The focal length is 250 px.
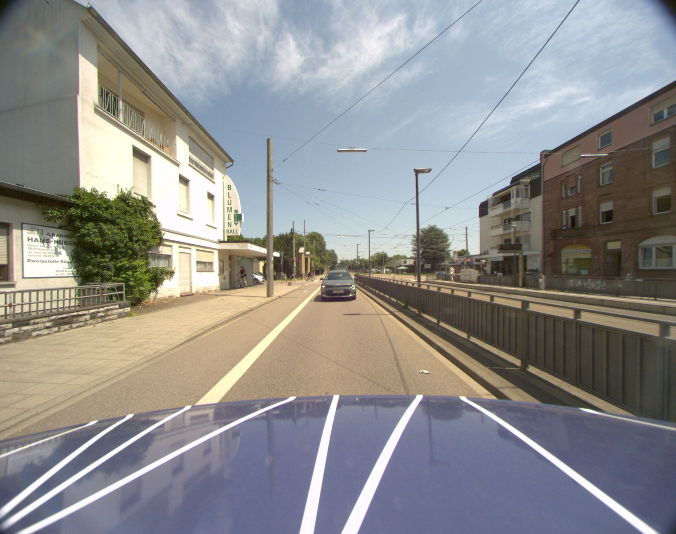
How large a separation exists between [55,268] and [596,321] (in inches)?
695

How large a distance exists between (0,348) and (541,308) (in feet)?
56.6

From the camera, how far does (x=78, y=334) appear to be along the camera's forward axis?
6096 mm

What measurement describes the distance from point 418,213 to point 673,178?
2315cm

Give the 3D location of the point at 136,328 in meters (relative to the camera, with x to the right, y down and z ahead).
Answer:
(-5.69, 1.74, 6.86)

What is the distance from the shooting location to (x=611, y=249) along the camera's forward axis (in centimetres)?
2140

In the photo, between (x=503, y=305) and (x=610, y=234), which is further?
(x=610, y=234)

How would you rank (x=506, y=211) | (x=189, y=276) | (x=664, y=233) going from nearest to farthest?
(x=189, y=276)
(x=664, y=233)
(x=506, y=211)

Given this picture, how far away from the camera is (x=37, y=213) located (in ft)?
22.7

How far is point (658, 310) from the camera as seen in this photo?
8865 millimetres

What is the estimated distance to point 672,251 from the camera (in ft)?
57.8

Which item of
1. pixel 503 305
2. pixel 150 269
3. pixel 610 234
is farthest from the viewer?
pixel 610 234

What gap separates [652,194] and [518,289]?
12468mm

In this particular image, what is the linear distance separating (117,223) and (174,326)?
15.7ft

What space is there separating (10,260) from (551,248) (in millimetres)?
38220

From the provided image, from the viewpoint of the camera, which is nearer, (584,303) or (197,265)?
(584,303)

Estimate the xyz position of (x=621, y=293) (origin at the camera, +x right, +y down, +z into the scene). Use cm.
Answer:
(1368, 128, 1196)

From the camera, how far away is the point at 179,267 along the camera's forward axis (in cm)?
1331

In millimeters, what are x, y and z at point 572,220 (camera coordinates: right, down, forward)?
(26089, -5131, 27782)

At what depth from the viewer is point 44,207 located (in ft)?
22.5

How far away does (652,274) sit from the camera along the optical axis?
61.2ft

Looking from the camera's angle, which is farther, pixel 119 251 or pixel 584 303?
pixel 584 303

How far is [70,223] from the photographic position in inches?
295
